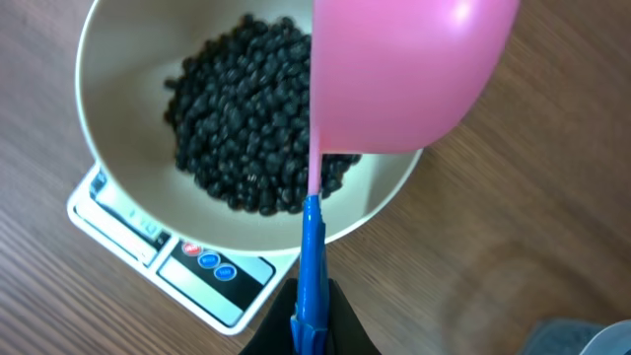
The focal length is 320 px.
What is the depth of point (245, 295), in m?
0.222
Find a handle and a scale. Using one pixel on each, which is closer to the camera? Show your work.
Handle: at (310, 319), depth ≈ 6.5 cm
Scale: at (222, 284), depth ≈ 22.3 cm
Compare the depths: 6.5 < 22.3
Closer: handle
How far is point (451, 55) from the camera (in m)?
0.077
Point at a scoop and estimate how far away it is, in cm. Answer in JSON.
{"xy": [406, 53], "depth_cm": 7.8}
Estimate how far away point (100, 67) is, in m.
0.152
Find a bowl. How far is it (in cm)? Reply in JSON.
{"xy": [143, 34], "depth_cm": 17.3}
